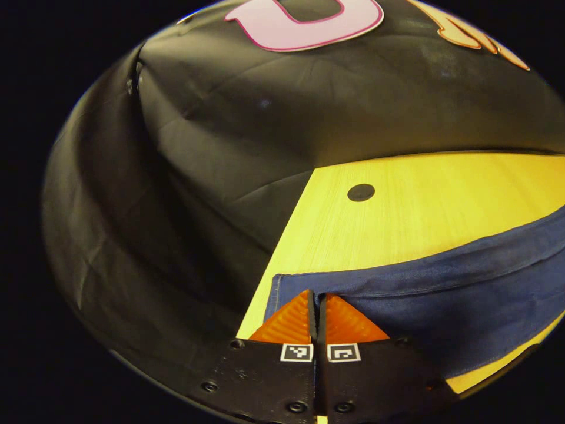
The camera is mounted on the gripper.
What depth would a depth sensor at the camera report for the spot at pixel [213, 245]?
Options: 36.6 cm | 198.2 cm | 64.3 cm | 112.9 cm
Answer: 64.3 cm
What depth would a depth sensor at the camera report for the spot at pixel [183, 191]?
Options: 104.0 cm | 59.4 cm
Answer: 59.4 cm
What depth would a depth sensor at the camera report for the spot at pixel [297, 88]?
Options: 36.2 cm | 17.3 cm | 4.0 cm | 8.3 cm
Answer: 36.2 cm
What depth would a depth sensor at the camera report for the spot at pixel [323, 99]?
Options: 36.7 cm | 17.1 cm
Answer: 36.7 cm
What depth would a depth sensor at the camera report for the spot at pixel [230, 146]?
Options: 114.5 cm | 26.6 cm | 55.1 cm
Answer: 55.1 cm
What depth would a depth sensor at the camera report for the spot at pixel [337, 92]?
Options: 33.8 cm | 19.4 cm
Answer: 33.8 cm
